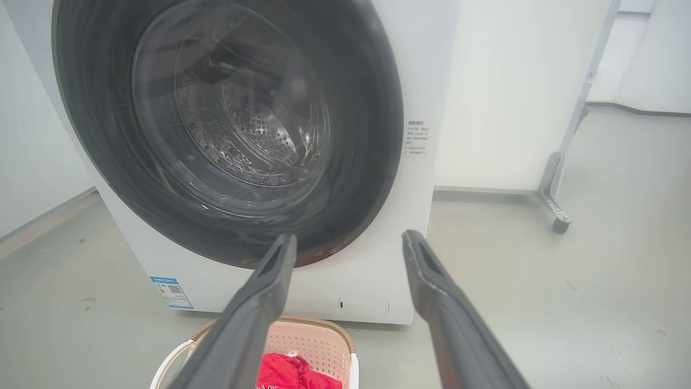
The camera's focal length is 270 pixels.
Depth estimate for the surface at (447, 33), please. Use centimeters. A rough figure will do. Its depth is about 29 centimeters.
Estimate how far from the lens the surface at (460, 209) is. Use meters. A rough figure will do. Roughly 1.00 meters.
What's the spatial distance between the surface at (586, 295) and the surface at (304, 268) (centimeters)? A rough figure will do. Close to 70 centimeters.
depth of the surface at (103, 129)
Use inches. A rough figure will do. Around 14 inches.
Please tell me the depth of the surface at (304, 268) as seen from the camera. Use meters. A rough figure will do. 0.52 meters from the camera.
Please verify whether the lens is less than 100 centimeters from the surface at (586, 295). yes
